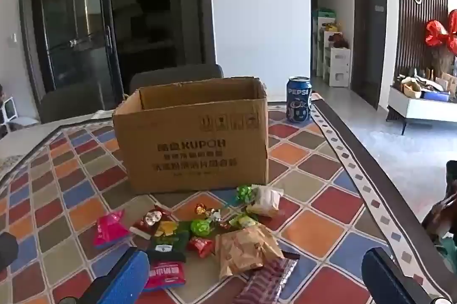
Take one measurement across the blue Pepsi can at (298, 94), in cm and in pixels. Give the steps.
Actual span ~ 11.4 cm
Edges: (298, 122), (299, 76)
Span in pixels = sqrt((299 - 298)**2 + (122 - 76)**2) = 46 px
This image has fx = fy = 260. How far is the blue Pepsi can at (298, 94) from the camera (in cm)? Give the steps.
Depth = focal length * actual span / span in pixels = 260 * 11.4 / 46 = 64.4 cm
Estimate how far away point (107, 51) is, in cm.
146.2
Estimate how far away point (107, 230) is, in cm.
31.2
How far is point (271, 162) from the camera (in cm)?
49.0
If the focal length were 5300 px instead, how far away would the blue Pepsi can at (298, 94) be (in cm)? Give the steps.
Depth = focal length * actual span / span in pixels = 5300 * 11.4 / 46 = 1313.5 cm
